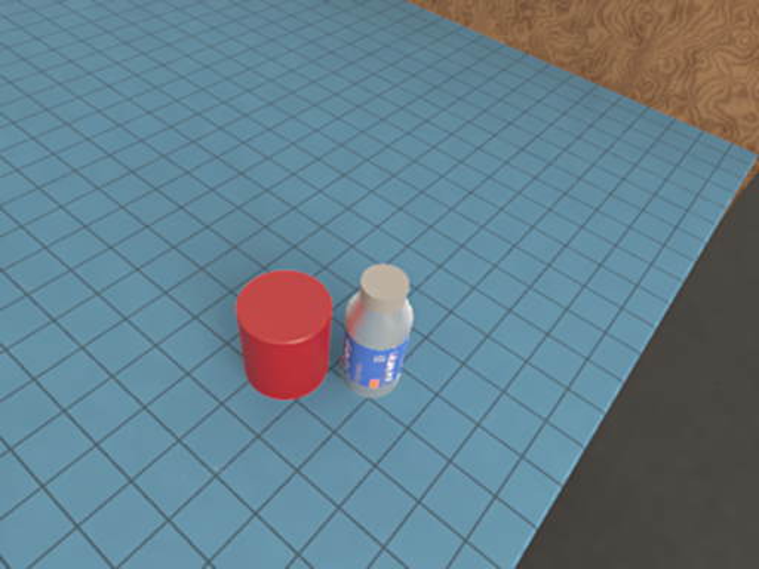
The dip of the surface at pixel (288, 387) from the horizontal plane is 90 degrees.
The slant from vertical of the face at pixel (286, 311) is 90 degrees.
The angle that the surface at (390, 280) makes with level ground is 0 degrees.
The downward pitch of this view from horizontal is 48 degrees.
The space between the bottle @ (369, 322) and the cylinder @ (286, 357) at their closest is 10 millimeters.
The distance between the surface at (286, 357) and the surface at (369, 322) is 59 millimeters.
